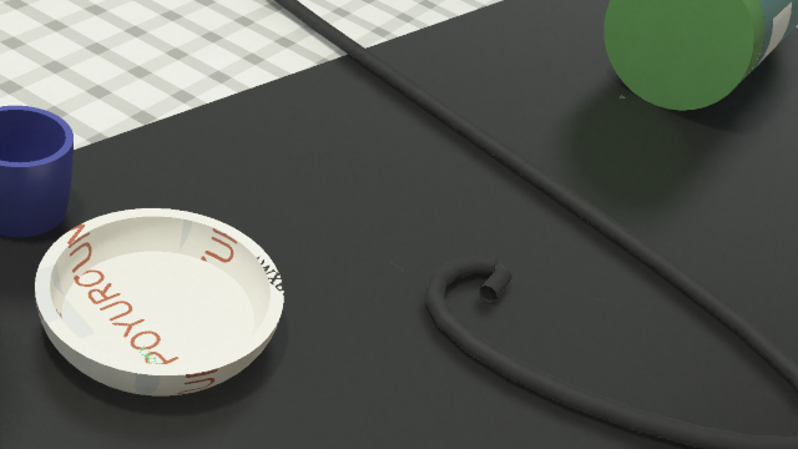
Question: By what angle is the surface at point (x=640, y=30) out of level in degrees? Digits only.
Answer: 90

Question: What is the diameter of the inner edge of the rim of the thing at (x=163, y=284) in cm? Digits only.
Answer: 5.9

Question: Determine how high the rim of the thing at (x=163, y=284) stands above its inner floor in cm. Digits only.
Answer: 1.1

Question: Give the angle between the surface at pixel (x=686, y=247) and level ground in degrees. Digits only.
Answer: 0

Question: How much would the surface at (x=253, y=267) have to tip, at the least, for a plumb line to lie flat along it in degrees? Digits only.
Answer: 10

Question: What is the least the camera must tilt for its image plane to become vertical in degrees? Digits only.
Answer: 37

